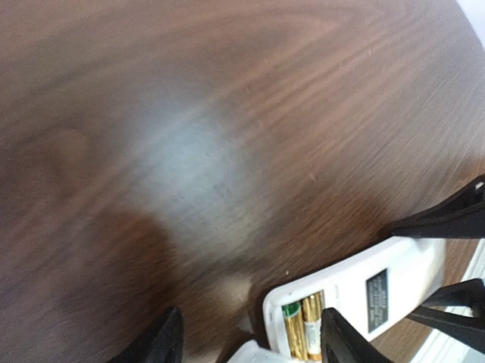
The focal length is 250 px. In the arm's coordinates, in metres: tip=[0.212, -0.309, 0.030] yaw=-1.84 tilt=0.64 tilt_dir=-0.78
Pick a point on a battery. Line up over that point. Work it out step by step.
Battery: pixel (292, 311)
Going straight down, the gripper lands at: (236, 305)
Offset right in the image ≈ 0.022 m
Offset up in the image ≈ -0.001 m
Image right, in the arm's axes = (cos(yaw), sin(yaw)) = (cos(-1.84), sin(-1.84)) = (-0.266, -0.964)
Image up, in the arm's axes = (-sin(yaw), cos(yaw)) = (0.964, -0.266)
Move = offset right × image right + offset up × image up = 0.022 × (-0.266, -0.964) + (-0.001) × (0.964, -0.266) = (-0.007, -0.021) m
Target = tip + move = (0.212, -0.309) + (-0.007, -0.021) = (0.205, -0.330) m
Distance to move = √((-0.007)² + (-0.021)²) = 0.022 m
Already lined up (within 0.02 m)? 0.022 ≥ 0.02, so no
